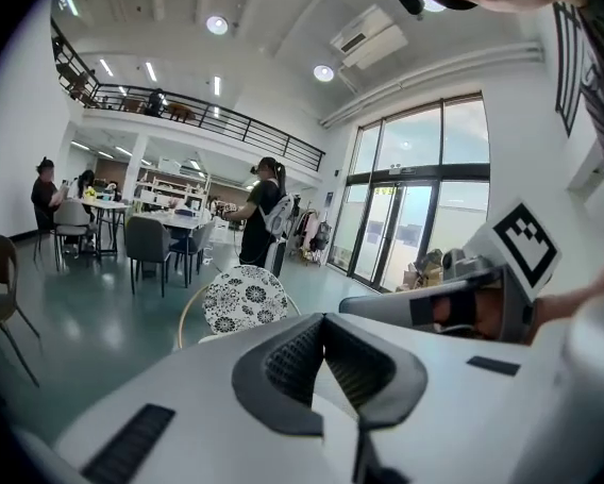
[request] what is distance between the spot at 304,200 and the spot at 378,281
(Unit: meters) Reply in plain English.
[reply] Close to 3.64 m.
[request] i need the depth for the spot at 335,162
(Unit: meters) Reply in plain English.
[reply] That's 4.44 m.
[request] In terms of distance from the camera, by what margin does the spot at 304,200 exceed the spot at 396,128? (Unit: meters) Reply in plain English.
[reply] Approximately 2.44 m.
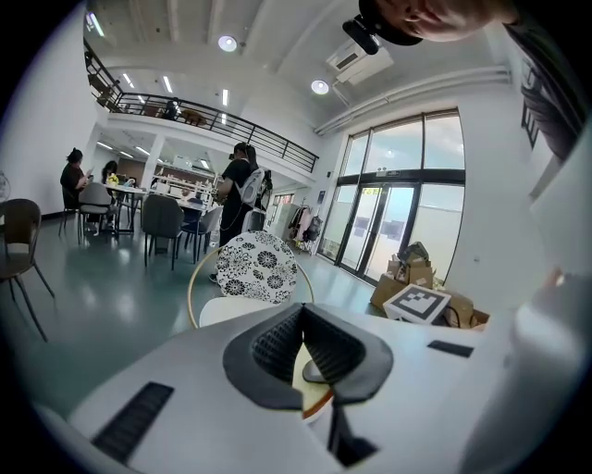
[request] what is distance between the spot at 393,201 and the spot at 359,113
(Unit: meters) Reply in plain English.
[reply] Close to 2.86 m.
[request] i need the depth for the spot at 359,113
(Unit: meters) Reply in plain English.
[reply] That's 3.13 m.
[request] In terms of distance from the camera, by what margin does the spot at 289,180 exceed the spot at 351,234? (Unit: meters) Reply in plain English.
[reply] Approximately 1.23 m.
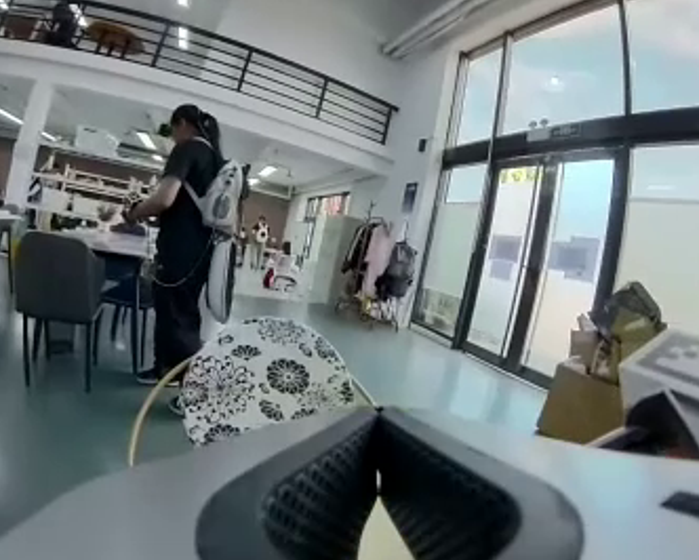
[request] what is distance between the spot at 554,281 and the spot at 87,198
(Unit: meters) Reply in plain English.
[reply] Close to 5.50 m.
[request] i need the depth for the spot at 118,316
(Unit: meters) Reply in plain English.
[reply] That's 2.09 m.
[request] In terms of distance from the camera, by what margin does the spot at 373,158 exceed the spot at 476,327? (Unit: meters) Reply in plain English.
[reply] Approximately 1.30 m.
